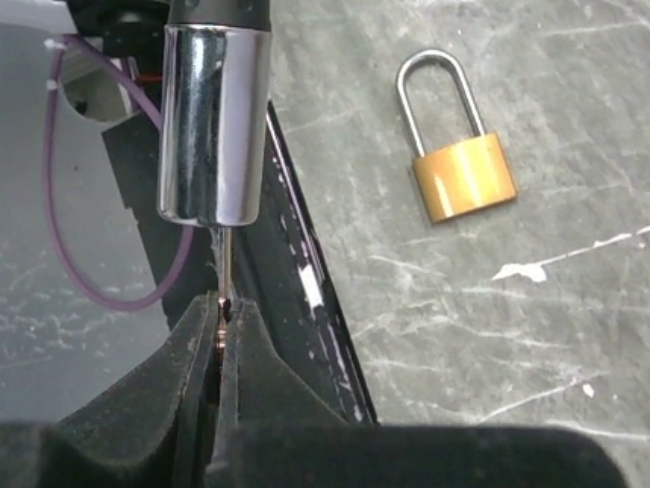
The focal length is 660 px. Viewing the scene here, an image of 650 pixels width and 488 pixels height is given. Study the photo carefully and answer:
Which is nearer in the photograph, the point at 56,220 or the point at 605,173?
the point at 605,173

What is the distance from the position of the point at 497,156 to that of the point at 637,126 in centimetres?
8.8

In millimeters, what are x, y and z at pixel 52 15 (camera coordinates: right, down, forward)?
(-159, -133, 364)

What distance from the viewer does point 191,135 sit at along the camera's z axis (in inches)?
5.08

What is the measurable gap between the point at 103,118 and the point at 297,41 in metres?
0.16

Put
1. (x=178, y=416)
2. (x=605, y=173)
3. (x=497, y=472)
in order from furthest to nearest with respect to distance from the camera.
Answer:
(x=605, y=173) → (x=178, y=416) → (x=497, y=472)

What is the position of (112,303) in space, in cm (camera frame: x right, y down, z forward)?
(-16.4, 4.6, 49.2)

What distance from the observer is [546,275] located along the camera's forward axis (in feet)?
1.46

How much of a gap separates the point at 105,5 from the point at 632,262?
358mm

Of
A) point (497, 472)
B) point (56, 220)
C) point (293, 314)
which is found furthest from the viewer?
point (56, 220)

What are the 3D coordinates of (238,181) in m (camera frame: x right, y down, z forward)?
(-0.018, -0.013, 0.134)

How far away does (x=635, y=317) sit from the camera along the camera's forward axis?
0.43m

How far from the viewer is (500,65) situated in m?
0.45

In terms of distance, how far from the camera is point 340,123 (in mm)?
472

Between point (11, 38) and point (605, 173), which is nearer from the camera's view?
point (605, 173)

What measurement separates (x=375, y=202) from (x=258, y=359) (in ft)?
1.21

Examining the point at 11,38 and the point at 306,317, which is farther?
the point at 11,38

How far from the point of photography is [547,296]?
444 mm

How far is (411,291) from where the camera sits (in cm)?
46.0

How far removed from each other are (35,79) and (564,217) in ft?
1.36

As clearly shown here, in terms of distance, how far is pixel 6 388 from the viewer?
51.3cm

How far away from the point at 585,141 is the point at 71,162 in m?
0.38

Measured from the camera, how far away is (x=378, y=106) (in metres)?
0.47
